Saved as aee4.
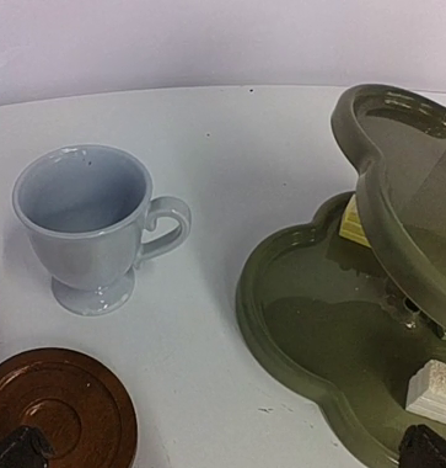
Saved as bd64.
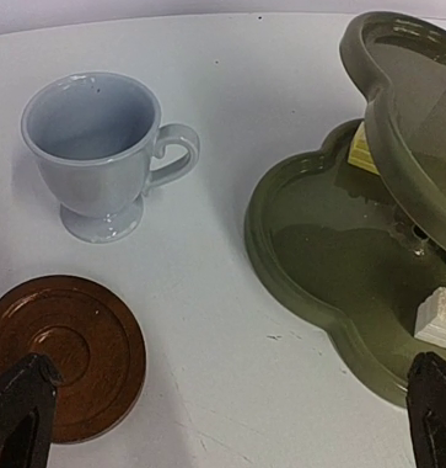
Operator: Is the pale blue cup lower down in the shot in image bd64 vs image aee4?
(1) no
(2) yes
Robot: 1
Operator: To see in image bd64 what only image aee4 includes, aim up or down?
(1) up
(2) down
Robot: 1
